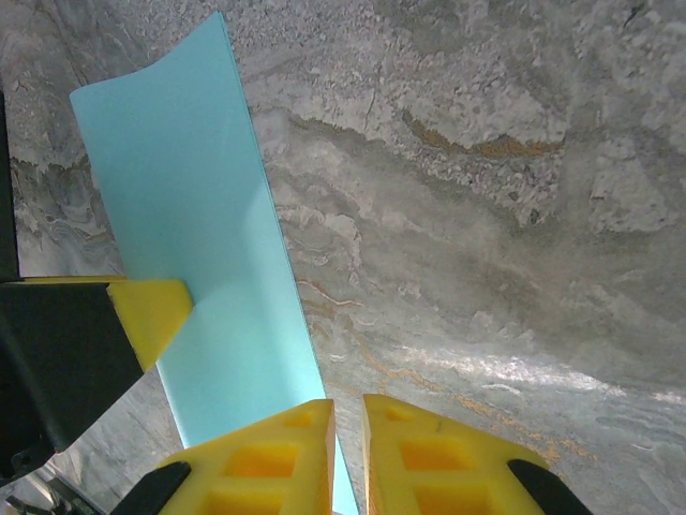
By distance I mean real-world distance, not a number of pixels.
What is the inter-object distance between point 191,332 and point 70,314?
0.218 ft

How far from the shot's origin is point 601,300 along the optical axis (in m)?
0.094

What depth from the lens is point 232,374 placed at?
19.2 centimetres

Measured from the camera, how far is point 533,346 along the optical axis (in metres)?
0.106

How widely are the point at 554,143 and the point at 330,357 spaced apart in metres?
0.101

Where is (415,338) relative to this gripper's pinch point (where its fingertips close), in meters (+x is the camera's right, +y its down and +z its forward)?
(0.021, -0.011, 0.034)

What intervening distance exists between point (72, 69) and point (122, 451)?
27.2 centimetres

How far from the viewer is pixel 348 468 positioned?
163mm

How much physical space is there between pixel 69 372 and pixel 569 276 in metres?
0.155

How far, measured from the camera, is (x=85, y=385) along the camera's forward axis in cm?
14.2

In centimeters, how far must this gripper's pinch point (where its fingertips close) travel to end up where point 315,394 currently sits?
7.2

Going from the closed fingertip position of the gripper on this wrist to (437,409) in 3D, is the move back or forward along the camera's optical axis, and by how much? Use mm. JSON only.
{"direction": "forward", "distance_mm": 36}

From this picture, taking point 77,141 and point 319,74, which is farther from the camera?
point 77,141

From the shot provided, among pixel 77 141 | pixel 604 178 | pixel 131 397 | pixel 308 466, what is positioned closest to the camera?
pixel 308 466

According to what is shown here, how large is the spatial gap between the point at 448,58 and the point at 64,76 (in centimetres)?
21.7

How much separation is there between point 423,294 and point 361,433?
0.211 ft

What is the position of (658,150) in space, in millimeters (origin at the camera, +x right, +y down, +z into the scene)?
(61, -21, 81)

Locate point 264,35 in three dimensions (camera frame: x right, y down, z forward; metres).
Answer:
(-0.026, -0.071, 0.133)

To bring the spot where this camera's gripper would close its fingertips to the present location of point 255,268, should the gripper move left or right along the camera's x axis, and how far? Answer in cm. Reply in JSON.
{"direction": "left", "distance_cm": 3.6}

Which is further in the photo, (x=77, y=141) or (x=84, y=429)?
(x=77, y=141)

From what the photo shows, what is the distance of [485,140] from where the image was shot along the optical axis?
10.0 centimetres

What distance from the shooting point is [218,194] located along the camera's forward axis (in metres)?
0.165

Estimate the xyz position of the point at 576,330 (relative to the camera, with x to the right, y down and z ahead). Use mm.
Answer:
(55, 17, 99)

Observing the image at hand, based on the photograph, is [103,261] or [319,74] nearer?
[319,74]

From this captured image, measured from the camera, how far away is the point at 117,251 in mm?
236

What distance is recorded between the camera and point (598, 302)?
0.094 m

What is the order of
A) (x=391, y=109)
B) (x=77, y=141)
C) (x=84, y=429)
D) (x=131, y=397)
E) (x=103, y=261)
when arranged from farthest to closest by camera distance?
1. (x=131, y=397)
2. (x=103, y=261)
3. (x=77, y=141)
4. (x=84, y=429)
5. (x=391, y=109)
